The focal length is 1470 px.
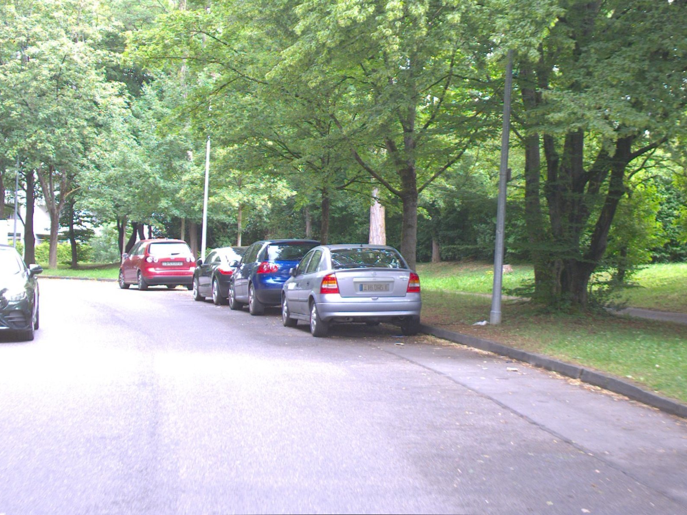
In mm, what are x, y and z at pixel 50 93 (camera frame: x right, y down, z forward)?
(-13744, -7622, 68907)

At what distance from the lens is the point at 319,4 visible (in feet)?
63.7

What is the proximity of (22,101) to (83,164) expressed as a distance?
4.21 meters

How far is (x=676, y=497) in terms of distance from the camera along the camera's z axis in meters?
8.76

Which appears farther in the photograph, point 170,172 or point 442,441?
point 170,172

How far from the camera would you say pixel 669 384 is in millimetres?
13823

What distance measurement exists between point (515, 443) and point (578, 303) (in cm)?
1324

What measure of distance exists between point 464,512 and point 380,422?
12.9 ft

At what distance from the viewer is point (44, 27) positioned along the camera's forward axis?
67.9m

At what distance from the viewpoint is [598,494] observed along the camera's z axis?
8842 mm

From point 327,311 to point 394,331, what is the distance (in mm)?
1522

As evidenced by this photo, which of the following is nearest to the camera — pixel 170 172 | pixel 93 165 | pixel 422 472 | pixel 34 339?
pixel 422 472

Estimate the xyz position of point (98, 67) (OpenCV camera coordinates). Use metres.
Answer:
(-10.95, -8.45, 65.67)

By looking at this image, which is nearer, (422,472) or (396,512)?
(396,512)

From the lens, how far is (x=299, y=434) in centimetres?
1132

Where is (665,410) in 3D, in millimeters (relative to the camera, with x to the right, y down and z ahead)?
(2835, 1343, 12962)

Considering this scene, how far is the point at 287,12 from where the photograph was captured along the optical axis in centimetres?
2230

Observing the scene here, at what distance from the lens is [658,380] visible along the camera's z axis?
46.0 feet

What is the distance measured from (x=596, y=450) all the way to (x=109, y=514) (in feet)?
13.8

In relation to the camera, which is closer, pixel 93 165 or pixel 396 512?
pixel 396 512

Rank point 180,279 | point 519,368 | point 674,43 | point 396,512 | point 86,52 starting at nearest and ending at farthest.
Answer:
point 396,512, point 519,368, point 674,43, point 180,279, point 86,52

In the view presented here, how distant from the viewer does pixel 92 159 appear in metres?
68.4

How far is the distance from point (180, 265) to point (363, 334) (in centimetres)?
2098
